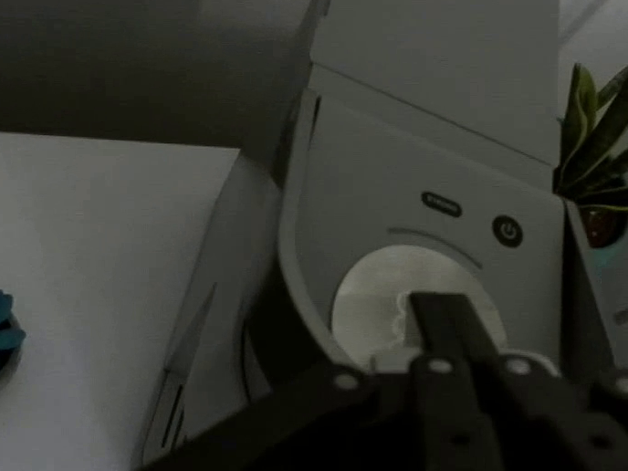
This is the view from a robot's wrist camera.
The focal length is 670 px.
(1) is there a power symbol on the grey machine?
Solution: Yes, on a dark round button.
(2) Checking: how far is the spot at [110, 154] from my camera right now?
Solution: 54.5 cm
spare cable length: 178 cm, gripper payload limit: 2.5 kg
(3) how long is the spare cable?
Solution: The spare cable is 178 cm long.
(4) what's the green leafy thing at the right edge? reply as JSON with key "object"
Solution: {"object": "plant"}
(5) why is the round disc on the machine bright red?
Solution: It isn't red, it's pale silvery grey.
